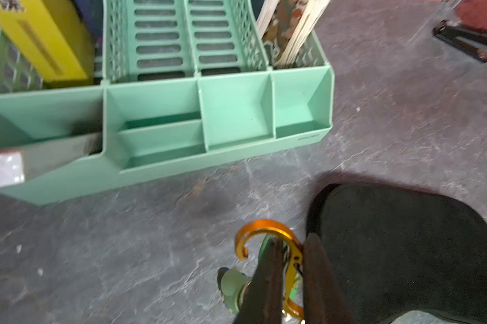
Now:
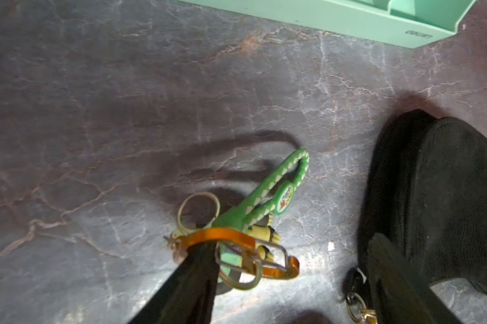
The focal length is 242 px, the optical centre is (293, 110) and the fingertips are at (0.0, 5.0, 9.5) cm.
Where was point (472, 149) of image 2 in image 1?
[375, 198]
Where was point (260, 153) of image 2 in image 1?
[216, 259]
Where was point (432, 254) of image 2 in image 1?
[373, 297]
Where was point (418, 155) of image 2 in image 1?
[321, 221]
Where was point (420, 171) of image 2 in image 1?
[326, 232]
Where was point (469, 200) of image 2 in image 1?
[398, 238]
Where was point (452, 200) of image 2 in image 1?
[378, 244]
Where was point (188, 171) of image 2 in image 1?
[167, 287]
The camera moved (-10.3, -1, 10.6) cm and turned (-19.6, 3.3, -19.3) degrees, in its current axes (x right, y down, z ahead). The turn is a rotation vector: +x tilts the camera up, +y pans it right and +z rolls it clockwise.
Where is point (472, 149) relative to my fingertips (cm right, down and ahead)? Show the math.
Same point in image 1: (375, 198)
Lens distortion: small
Corrected for the turn = (375, 198) rotated by (19.6, -3.3, 19.3) degrees = (337, 130)
Shift in x = 337 − 472 = -135 px
Pixels from centre = 337 − 293 = 44 px
Depth = (focal length × move right − pixels from centre × move ahead) ÷ shift = (242 × (-10.3) − 44 × 10.6) ÷ (-135) = (-2492.6 − 466.4) ÷ (-135) = -2959 ÷ (-135) = 21.9 cm
Right of the camera ≈ 16.3 cm
Down from the camera ≈ 3.4 cm
From the fingertips = (right, down, depth) − fingertips = (16.3, 3.4, 21.9) − (0.0, 5.0, 9.5) = (16.3, -1.6, 12.4) cm
Is that point where the fingertips would close? no
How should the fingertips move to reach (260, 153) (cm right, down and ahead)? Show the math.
Same point in image 1: (216, 259)
Lens distortion: small
Corrected for the turn = (216, 259) rotated by (19.6, -3.3, 19.3) degrees = (182, 134)
Shift in x = 182 − 260 = -78 px
Pixels from centre = 182 − 293 = -111 px
Depth = (focal length × move right − pixels from centre × move ahead) ÷ shift = (242 × (-10.3) − (-111) × 10.6) ÷ (-78) = (-2492.6 − (-1176.6)) ÷ (-78) = -1316 ÷ (-78) = 16.9 cm
Right of the camera ≈ -2.3 cm
Down from the camera ≈ 2.8 cm
From the fingertips = (right, down, depth) − fingertips = (-2.3, 2.8, 16.9) − (0.0, 5.0, 9.5) = (-2.3, -2.2, 7.4) cm
Is that point where the fingertips would close? no
